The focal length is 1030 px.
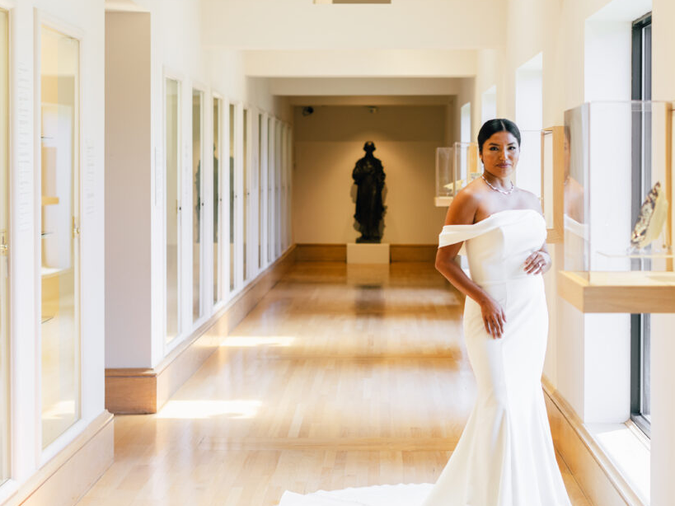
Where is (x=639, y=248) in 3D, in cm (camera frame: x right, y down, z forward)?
(91, -1, 306)

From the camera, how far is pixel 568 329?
5.62 metres

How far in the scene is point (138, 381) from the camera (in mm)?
6860

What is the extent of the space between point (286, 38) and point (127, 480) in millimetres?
4458

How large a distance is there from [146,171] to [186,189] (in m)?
1.32

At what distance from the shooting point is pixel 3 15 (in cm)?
404

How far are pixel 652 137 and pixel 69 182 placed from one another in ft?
9.80

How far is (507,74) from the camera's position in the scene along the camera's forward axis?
27.1 feet

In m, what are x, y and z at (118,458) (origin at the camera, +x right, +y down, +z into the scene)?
(-1.18, 1.11, 5.65)

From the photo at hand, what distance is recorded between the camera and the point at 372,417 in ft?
21.7

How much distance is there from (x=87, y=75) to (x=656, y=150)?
10.3 feet

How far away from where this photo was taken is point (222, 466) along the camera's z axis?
5.47m

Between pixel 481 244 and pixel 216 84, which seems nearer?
pixel 481 244

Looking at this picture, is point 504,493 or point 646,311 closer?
point 646,311

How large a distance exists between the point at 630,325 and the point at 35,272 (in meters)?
2.85

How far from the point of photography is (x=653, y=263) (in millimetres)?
3059

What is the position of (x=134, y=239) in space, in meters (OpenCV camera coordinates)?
(-1.36, -0.09, 7.02)

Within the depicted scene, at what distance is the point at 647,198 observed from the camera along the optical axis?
3.07 m

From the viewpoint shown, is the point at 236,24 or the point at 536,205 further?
the point at 236,24

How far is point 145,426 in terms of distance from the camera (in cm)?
643

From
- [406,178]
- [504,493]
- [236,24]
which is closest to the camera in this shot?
[504,493]

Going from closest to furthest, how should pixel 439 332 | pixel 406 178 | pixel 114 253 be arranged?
pixel 114 253 < pixel 439 332 < pixel 406 178

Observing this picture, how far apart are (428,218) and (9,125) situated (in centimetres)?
1601
